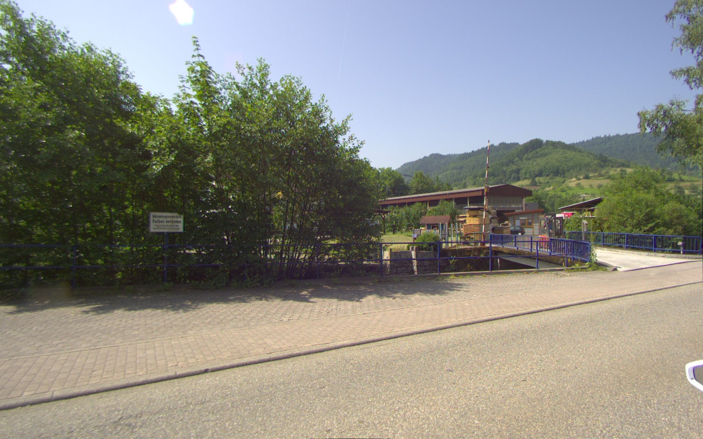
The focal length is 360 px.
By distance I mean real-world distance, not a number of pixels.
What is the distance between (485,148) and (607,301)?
21.5 m

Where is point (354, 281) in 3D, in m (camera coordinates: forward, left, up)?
(10.03, -0.02, -1.60)

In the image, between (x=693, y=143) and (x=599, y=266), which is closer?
(x=599, y=266)

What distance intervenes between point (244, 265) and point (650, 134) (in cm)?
2487

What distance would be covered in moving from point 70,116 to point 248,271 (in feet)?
17.5

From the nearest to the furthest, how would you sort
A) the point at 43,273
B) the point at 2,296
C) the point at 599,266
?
the point at 2,296
the point at 43,273
the point at 599,266

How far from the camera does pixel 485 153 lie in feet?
89.5

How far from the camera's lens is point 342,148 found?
10.5m

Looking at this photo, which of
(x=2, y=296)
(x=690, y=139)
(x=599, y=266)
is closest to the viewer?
(x=2, y=296)

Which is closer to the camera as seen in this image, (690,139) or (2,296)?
(2,296)

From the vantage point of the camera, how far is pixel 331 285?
9.68 meters

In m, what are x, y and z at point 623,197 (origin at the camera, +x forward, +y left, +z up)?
(32.53, -24.31, 2.14)

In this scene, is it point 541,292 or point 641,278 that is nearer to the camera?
point 541,292

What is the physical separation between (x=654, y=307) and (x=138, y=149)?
12149 millimetres

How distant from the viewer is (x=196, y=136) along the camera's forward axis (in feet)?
34.8

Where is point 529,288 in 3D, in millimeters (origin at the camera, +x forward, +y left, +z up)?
(8981, -4381, -1588)

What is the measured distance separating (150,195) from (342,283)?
21.5 feet

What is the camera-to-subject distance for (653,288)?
9136 mm

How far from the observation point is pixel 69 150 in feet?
26.4

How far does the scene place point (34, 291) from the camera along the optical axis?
325 inches

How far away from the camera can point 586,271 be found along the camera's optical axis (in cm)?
1255

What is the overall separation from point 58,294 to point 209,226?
3.52 metres

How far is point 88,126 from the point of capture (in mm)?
8530
